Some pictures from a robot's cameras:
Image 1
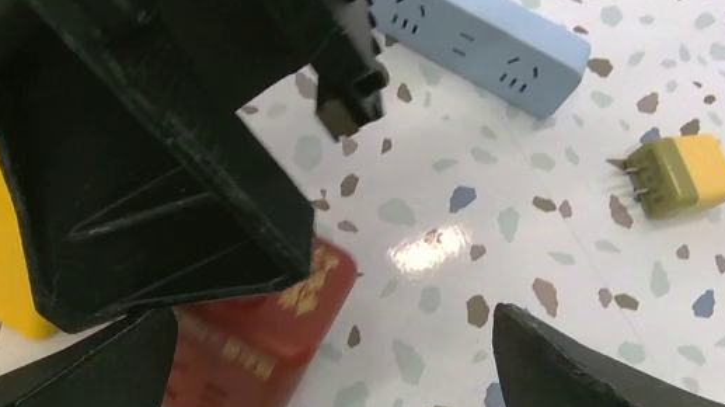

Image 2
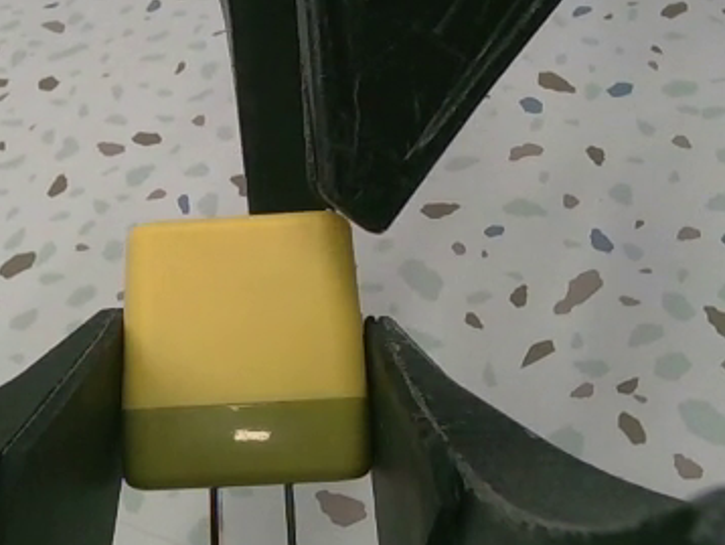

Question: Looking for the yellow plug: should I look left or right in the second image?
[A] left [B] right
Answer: A

